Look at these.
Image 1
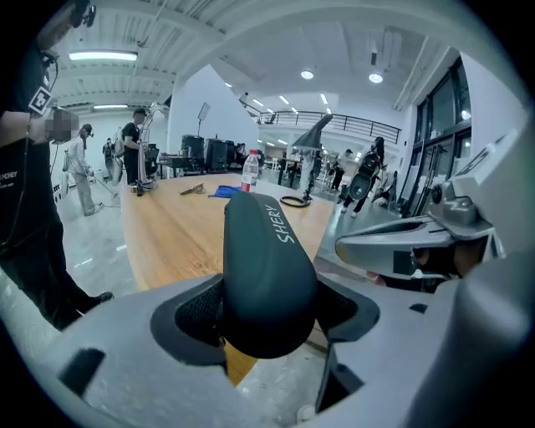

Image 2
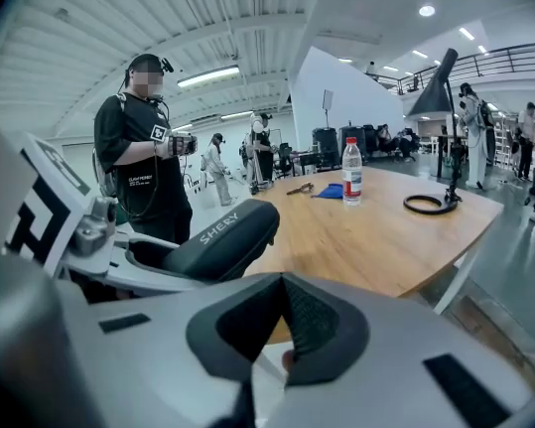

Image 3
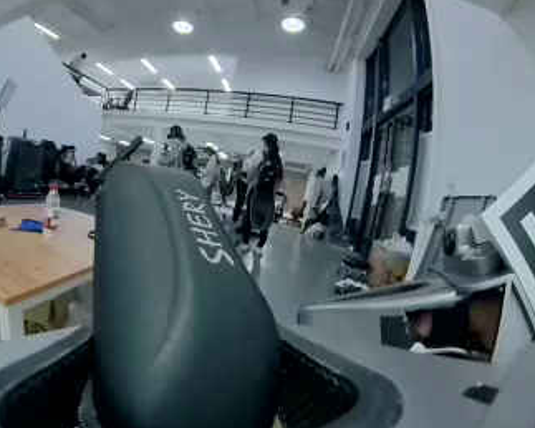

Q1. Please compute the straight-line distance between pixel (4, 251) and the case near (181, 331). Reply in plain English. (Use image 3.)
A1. The vector from pixel (4, 251) to the case near (181, 331) has a length of 95.1 cm.

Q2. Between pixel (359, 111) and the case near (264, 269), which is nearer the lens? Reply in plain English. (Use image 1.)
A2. Weighing the case near (264, 269) against pixel (359, 111) for camera distance, the nearer is the case near (264, 269).

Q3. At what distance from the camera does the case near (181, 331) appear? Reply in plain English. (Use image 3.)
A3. The case near (181, 331) sits 7.2 cm from the camera.

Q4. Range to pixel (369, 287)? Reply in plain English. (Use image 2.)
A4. Pixel (369, 287) has a depth from the camera of 19.9 cm.

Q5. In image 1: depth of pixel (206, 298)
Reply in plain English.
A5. Measured from the camera, pixel (206, 298) is 7.3 cm away.

